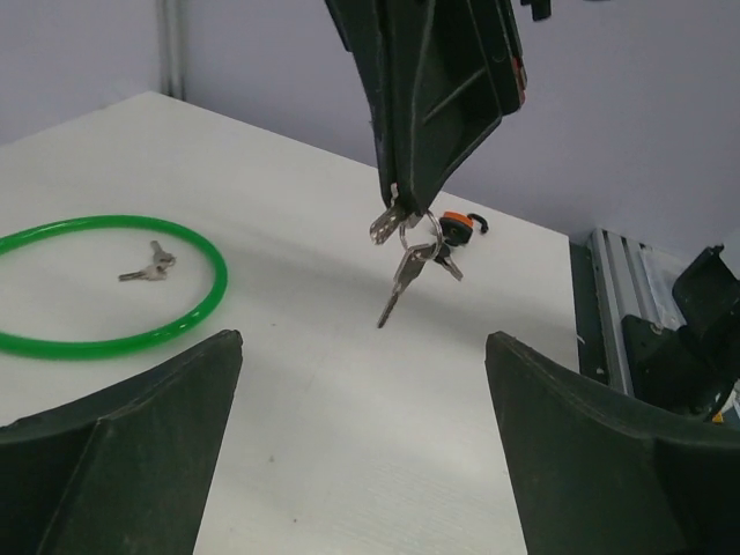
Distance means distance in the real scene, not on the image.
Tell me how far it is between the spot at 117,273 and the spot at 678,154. about 71.3 centimeters
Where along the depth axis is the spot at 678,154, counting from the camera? about 61.7 centimeters
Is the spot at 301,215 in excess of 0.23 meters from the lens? yes
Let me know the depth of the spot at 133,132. about 61.7 centimeters
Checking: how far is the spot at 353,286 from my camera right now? about 47.6 centimeters
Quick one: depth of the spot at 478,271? about 54.8 centimeters
